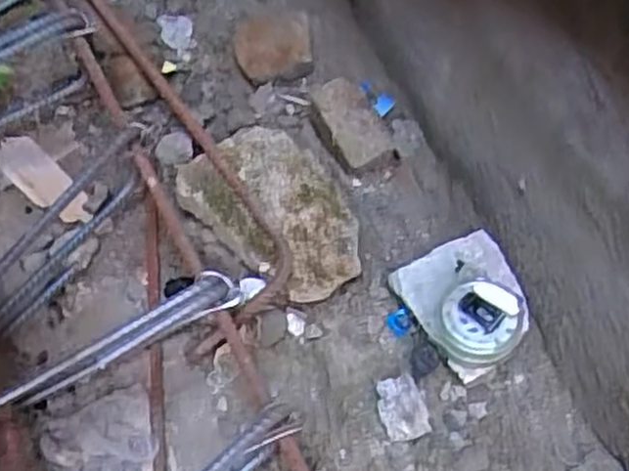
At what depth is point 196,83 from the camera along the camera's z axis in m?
0.764

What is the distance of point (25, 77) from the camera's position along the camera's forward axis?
76.7cm

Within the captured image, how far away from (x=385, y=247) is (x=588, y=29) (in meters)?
0.252

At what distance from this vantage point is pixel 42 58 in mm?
781

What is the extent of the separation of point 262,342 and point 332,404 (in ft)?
0.255

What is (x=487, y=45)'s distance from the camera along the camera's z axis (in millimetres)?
564

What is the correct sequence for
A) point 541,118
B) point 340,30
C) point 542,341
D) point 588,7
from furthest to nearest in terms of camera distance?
point 340,30
point 542,341
point 541,118
point 588,7

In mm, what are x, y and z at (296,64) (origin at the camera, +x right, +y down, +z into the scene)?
(-17, -165, 729)

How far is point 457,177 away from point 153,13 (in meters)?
0.381

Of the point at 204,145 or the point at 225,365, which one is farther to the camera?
the point at 204,145

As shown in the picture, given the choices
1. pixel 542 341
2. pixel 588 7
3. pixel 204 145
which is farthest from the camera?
pixel 204 145

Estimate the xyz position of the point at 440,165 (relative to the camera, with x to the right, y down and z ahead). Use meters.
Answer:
(0.114, -0.063, 0.684)

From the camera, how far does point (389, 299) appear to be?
0.630m

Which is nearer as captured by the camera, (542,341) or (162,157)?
(542,341)

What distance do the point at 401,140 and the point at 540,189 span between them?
0.169m

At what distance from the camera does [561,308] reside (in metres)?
0.558

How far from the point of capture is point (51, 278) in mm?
645

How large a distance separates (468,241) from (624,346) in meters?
0.152

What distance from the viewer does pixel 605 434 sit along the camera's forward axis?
0.540m

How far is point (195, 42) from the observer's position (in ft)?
2.551

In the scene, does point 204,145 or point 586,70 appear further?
point 204,145

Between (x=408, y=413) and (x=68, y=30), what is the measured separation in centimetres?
42.7

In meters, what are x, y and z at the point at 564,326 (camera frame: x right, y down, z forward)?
(0.185, 0.068, 0.561)
